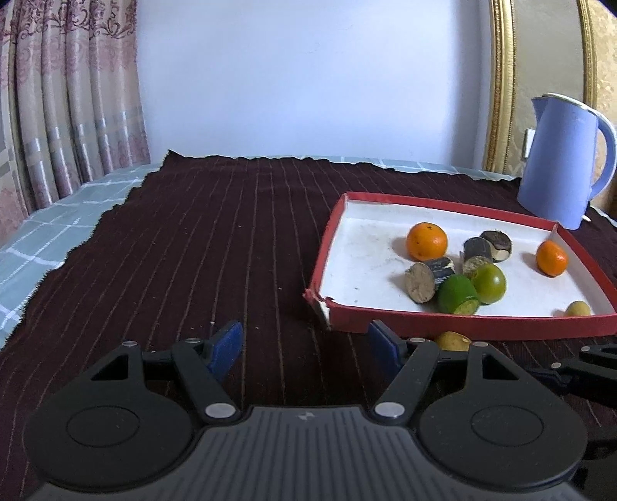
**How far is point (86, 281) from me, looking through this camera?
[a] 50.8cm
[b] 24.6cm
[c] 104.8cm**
[b]

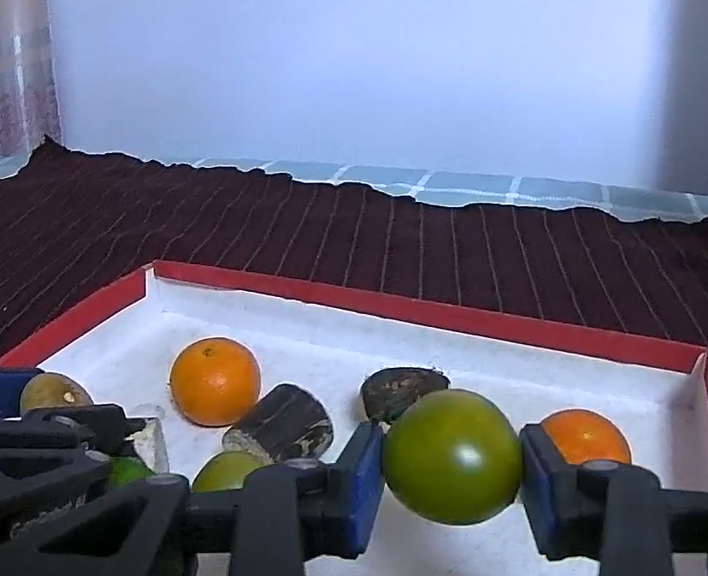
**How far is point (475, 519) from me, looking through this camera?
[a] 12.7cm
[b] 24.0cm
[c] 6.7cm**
[a]

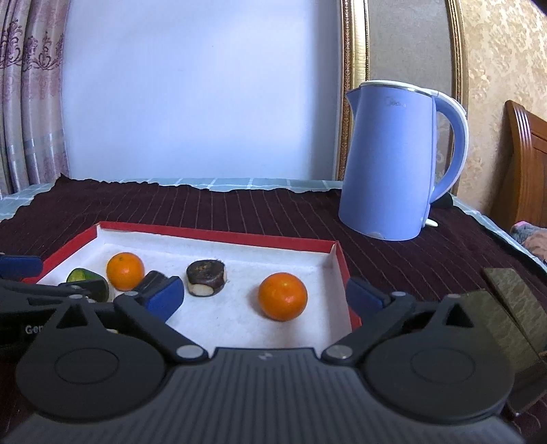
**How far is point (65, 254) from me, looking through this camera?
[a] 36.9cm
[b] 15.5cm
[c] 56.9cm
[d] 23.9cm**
[d]

